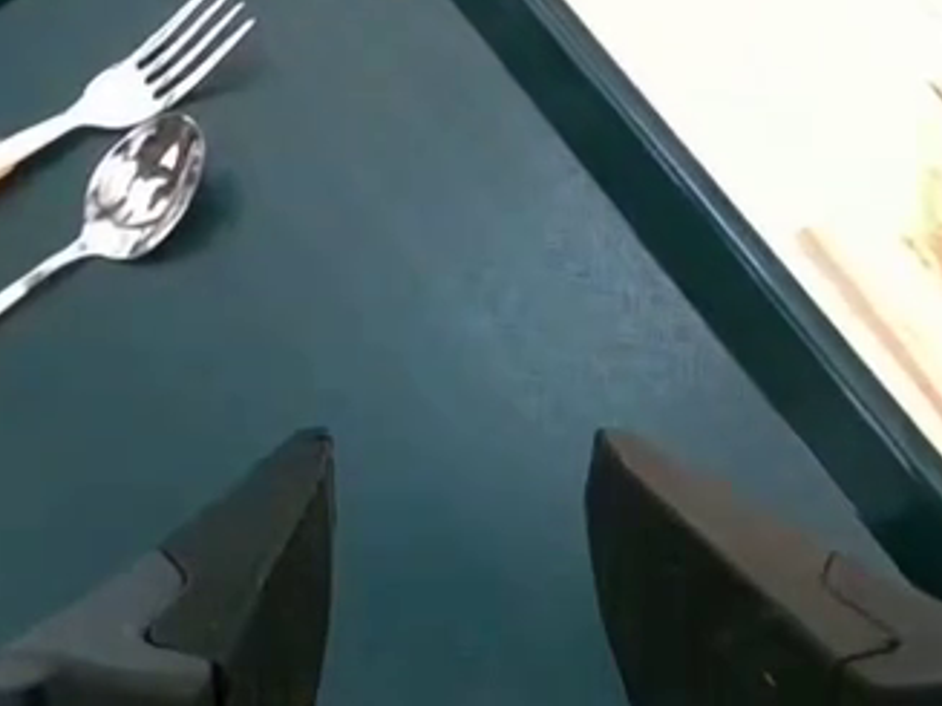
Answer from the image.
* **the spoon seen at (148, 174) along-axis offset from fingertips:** 0.202 metres.
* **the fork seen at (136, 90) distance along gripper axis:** 0.227 metres.
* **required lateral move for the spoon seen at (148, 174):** Left.
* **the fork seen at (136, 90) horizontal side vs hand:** Left.
